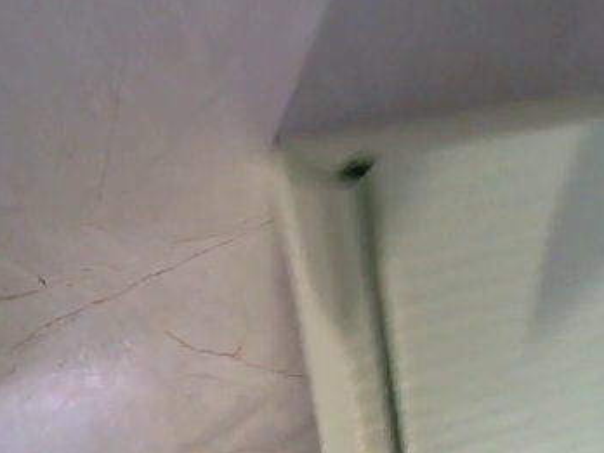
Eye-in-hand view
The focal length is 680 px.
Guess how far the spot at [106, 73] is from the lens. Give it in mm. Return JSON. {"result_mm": 105}
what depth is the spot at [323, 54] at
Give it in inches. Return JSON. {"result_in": 5.0}
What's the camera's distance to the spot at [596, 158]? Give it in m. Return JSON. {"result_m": 0.103}
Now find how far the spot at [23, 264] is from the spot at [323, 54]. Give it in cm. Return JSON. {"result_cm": 6.3}
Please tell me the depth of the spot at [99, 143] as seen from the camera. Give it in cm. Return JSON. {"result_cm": 10.7}
